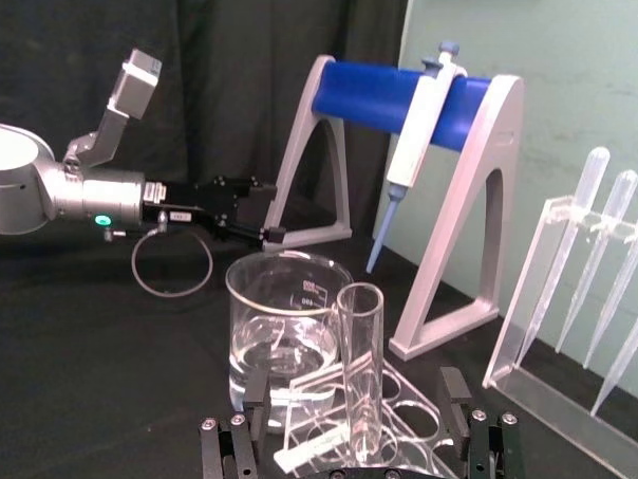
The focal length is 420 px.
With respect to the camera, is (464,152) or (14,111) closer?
(464,152)

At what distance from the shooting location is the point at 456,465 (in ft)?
1.004

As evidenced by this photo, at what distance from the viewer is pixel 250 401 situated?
14.3cm

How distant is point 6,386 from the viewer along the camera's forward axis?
34.1 centimetres

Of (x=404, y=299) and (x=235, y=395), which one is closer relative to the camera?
(x=235, y=395)

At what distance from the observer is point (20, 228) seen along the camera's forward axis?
1.327 feet

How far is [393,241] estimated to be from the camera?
1.104m

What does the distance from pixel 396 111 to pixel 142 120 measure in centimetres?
55.1

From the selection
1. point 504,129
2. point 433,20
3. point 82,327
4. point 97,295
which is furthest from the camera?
point 433,20

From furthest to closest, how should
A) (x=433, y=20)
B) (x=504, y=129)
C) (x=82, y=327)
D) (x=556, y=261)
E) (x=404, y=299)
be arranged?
(x=433, y=20) → (x=404, y=299) → (x=82, y=327) → (x=504, y=129) → (x=556, y=261)

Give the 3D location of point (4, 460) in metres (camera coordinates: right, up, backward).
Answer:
(-0.216, -0.152, -0.284)

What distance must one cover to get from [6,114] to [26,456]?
0.638m

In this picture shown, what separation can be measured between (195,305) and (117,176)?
0.160 m

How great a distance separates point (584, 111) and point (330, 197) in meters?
0.582

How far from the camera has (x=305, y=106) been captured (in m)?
0.566

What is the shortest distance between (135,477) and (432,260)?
29.9cm

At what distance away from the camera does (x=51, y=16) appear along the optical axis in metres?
0.674

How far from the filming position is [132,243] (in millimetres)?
584

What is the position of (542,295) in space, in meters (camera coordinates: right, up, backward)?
(0.196, -0.049, -0.360)

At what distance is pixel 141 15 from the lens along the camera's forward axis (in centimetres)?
72.5

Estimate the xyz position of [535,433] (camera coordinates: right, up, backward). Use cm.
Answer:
(18.8, -16.9, -35.5)

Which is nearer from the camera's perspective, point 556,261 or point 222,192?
point 556,261

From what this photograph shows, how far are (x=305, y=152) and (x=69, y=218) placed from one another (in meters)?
0.656
